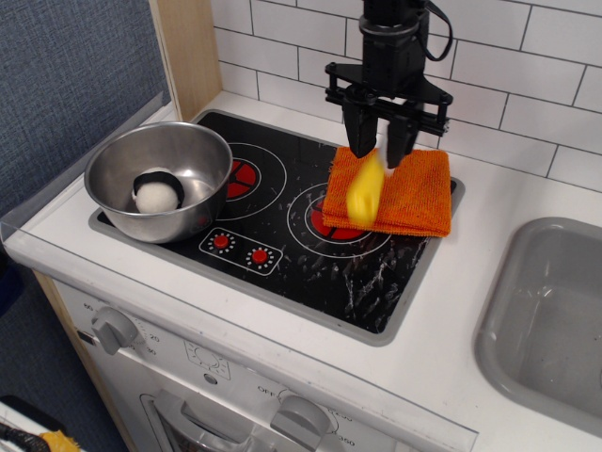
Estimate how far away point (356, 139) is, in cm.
45.0
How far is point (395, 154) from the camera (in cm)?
43.4
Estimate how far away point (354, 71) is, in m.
0.430
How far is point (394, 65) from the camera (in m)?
0.390
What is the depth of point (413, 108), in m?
0.408
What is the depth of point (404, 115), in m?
0.409
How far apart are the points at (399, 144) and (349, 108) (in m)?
0.047
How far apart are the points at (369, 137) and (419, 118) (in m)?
0.059
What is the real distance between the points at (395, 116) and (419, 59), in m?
0.045
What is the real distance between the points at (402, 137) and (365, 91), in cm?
4.8
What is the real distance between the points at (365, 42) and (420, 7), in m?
0.044
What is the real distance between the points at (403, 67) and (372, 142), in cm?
8.4
